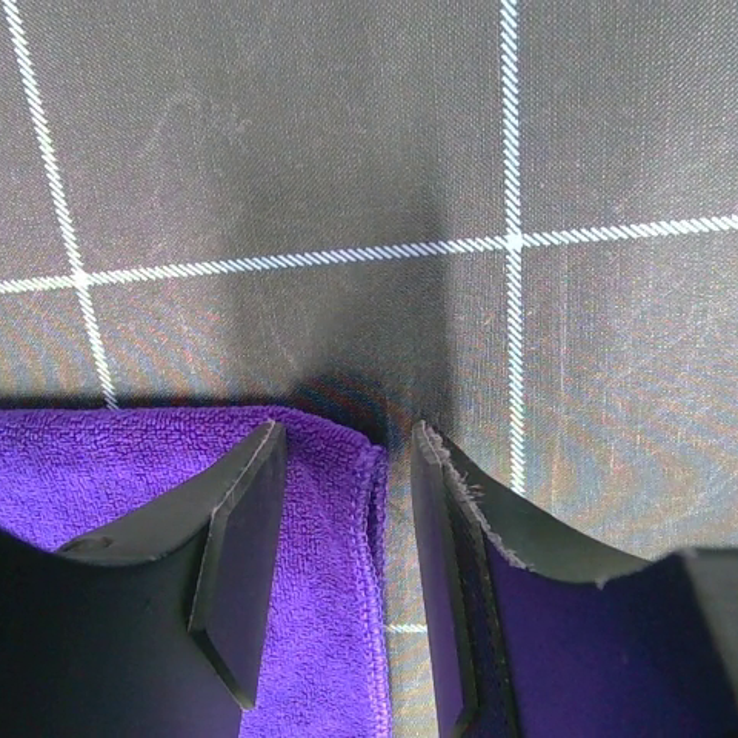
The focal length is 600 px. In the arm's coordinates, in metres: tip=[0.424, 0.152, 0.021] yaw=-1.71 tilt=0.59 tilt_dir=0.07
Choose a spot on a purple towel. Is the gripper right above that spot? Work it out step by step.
Purple towel: at (49, 475)
Going straight down, the gripper lands at: (346, 441)
Gap right in the picture ≈ -0.082 m
Gap up in the picture ≈ -0.015 m
Picture right, in the arm's axes = (cos(yaw), sin(yaw)) = (cos(-1.71), sin(-1.71)) = (-0.139, -0.990)
Picture up, in the arm's axes = (-sin(yaw), cos(yaw)) = (0.990, -0.139)
Move = gap right · picture right + gap up · picture up = -0.082 · (-0.139, -0.990) + (-0.015) · (0.990, -0.139) = (-0.003, 0.083) m
Target = tip + move = (0.424, 0.152) + (-0.003, 0.083) = (0.421, 0.235) m
Length of the move = √((-0.003)² + 0.083²) = 0.083 m
Lined up (within 0.02 m)? 0.083 ≥ 0.02, so no
